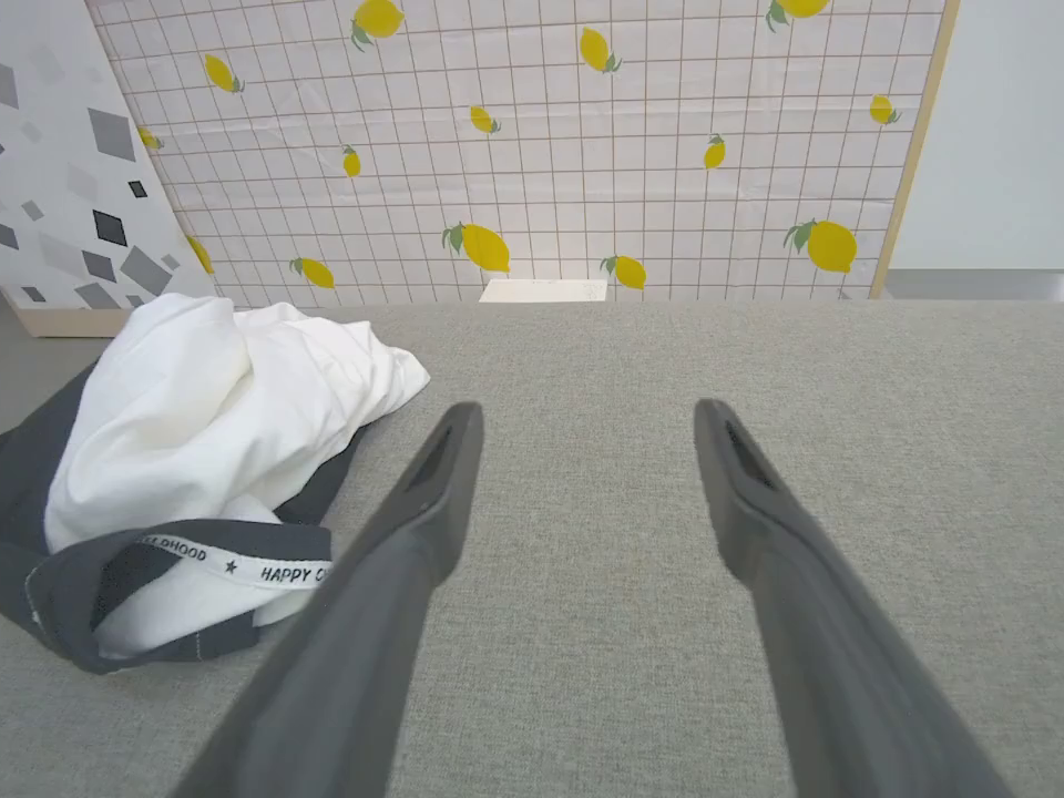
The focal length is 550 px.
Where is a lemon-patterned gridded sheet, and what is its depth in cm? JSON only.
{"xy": [413, 147], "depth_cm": 89.5}
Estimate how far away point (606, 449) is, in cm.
30.8
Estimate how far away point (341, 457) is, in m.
0.311
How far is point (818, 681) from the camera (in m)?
0.074
